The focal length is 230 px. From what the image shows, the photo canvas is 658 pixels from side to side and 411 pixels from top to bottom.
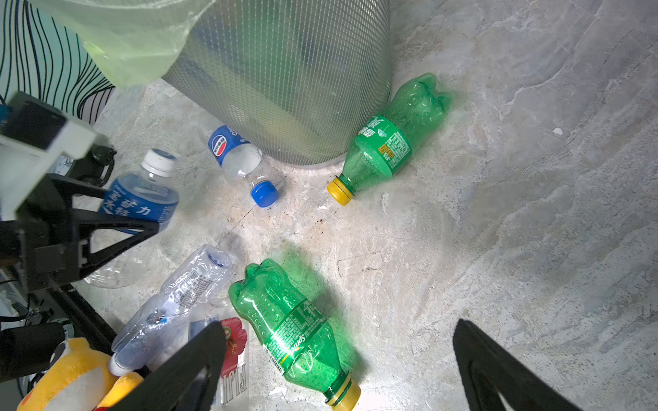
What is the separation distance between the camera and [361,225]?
0.928 ft

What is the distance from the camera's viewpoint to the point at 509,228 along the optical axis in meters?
0.238

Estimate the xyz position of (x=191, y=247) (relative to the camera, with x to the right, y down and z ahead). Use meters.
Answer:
(-0.222, 0.064, 0.349)

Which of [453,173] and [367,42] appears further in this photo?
[453,173]

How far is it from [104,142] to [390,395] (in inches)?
25.92

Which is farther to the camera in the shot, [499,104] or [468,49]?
[468,49]

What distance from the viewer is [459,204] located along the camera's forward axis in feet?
0.844

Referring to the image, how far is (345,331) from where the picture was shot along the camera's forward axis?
25.9cm

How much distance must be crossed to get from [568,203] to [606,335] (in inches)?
4.34

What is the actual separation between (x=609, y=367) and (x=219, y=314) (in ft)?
1.236

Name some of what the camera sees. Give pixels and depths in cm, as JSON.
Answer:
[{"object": "white-capped bottle", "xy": [141, 199], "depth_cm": 25.5}]

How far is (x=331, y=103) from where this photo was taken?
8.60 inches

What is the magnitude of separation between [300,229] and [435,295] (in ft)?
0.569

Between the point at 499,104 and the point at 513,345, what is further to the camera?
the point at 499,104

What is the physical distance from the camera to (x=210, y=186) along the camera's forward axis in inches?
14.47

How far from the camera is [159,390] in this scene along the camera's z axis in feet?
0.202

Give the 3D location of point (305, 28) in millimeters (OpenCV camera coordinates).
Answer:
(-22, -108, 155)

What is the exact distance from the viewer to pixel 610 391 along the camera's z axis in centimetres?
18.9
